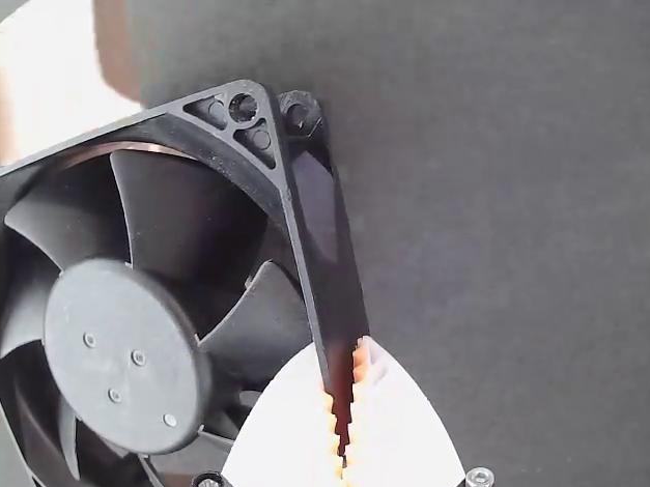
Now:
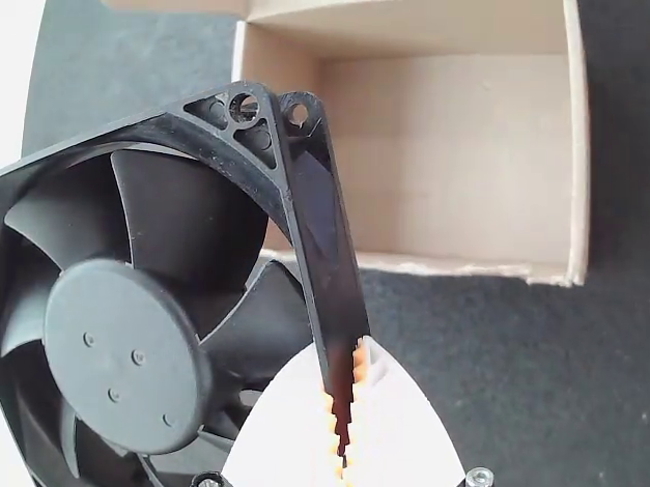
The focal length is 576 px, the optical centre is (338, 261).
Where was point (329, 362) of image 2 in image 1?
moved
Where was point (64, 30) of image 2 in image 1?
out of view
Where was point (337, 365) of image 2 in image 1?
moved
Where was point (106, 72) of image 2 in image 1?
out of view
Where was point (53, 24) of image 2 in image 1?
out of view
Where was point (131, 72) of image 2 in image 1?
out of view
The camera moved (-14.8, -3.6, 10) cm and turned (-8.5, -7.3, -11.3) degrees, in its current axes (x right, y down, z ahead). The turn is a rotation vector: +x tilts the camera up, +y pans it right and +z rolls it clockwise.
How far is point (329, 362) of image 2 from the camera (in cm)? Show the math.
Same point in image 1: it moved, so can't triangulate
Estimated depth ≈ 13.3 cm
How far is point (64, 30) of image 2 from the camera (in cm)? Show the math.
Same point in image 1: out of view, so can't triangulate
Estimated depth ≈ 51.4 cm
